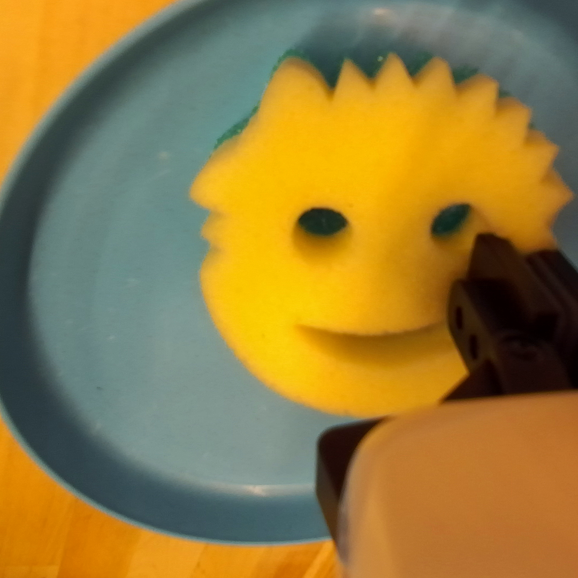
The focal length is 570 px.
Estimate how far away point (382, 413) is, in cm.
17.0
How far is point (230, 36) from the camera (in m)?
0.154
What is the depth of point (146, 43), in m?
0.136
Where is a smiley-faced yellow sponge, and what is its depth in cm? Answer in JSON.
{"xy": [350, 268], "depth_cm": 14.8}
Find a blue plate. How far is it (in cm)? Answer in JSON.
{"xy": [104, 289], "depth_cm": 19.3}
